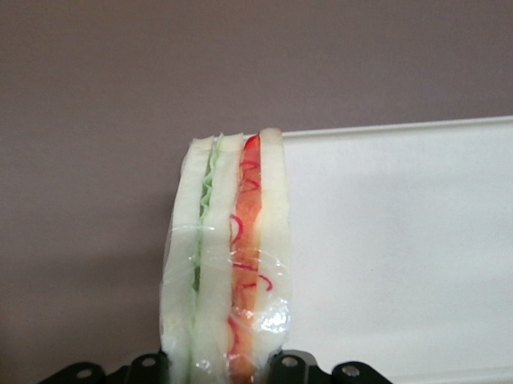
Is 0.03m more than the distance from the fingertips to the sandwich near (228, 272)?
no
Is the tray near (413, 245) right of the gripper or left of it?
Easy: right.
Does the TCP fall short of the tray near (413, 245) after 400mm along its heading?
no
